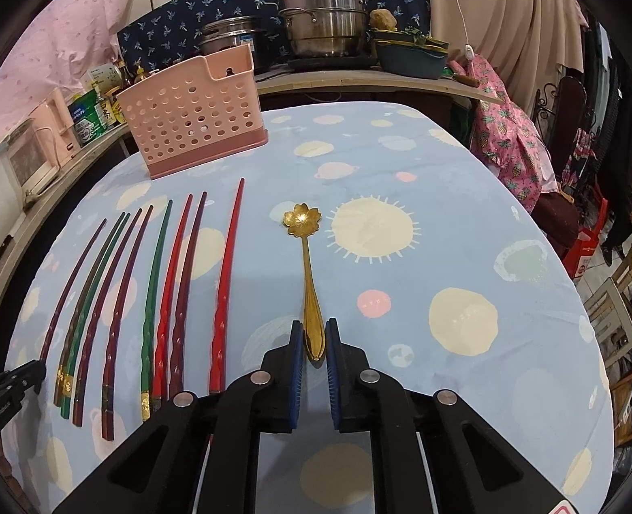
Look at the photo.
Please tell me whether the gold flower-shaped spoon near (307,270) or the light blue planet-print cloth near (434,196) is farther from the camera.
the light blue planet-print cloth
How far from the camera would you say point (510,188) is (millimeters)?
668 millimeters
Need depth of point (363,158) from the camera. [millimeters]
252 millimeters
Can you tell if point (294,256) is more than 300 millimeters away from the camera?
no
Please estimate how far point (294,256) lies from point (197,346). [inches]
3.4 inches
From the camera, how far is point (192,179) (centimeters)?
26.9 centimeters
